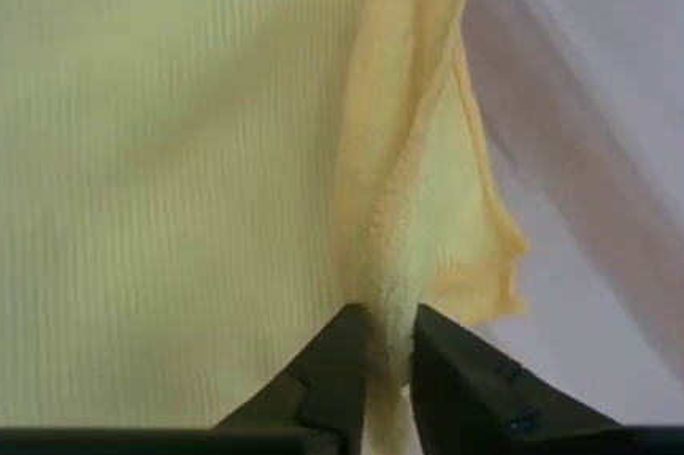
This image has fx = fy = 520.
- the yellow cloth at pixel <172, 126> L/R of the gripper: Left
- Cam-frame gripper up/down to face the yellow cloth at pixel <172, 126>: Up
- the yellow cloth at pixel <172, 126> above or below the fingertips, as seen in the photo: Above
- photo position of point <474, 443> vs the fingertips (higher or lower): Lower
